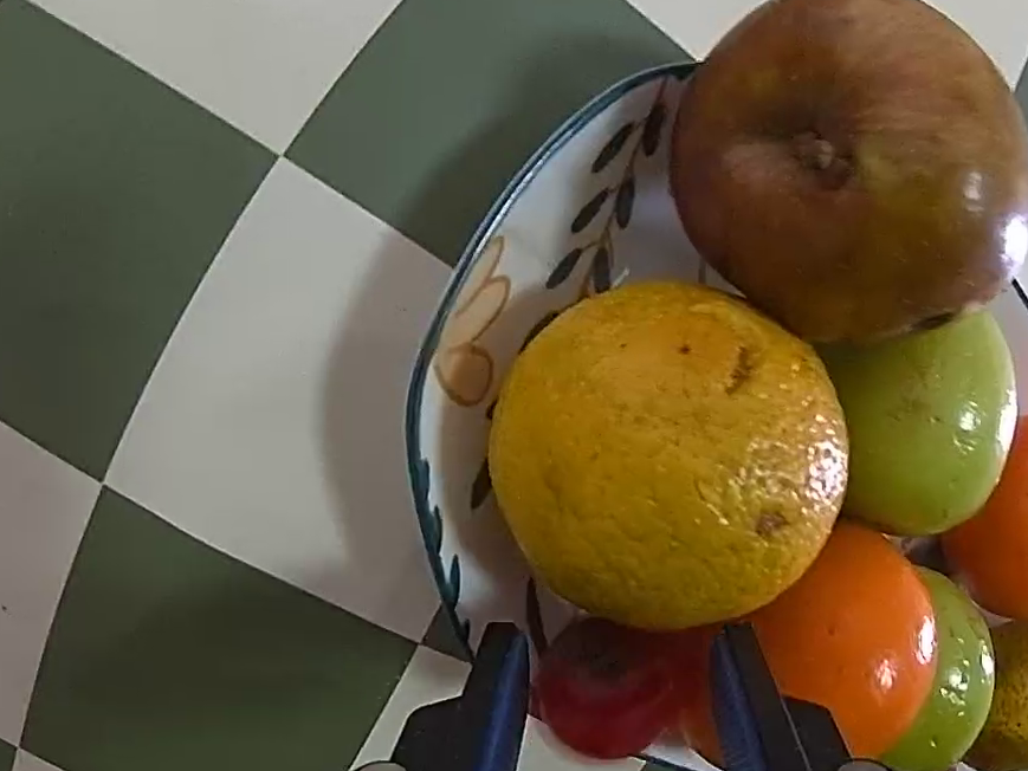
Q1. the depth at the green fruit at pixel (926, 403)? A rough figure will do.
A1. The range from the camera to the green fruit at pixel (926, 403) is 6 in.

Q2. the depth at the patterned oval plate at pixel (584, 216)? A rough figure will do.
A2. The range from the camera to the patterned oval plate at pixel (584, 216) is 5 in.

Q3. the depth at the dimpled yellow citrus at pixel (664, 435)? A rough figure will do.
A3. The range from the camera to the dimpled yellow citrus at pixel (664, 435) is 4 in.

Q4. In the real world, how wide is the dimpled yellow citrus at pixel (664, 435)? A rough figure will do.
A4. The dimpled yellow citrus at pixel (664, 435) is approximately 2 in in width.

